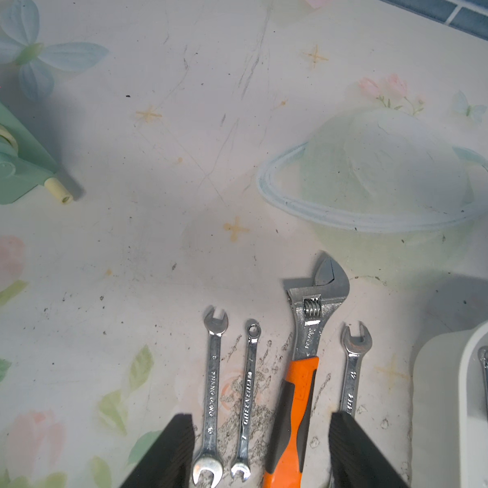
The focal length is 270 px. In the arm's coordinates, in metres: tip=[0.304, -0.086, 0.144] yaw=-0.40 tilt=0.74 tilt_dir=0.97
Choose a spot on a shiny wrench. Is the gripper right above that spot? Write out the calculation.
Shiny wrench: pixel (241, 466)
Spot straight below the gripper: (231, 369)
Error right in the picture ≈ 0.008 m
Error up in the picture ≈ -0.066 m
Picture right, in the arm's axes = (cos(yaw), sin(yaw)) = (cos(-0.40), sin(-0.40)) = (0.921, -0.389)
Picture up, in the arm's axes = (-sin(yaw), cos(yaw)) = (0.389, 0.921)
Move = error right × picture right + error up × picture up = 0.008 × (0.921, -0.389) + (-0.066) × (0.389, 0.921) = (-0.018, -0.064) m
Target = tip + move = (0.304, -0.086) + (-0.018, -0.064) = (0.286, -0.150) m
Length of the move = √((-0.018)² + (-0.064)²) = 0.066 m
Lined up (within 0.02 m)? 0.066 ≥ 0.02, so no
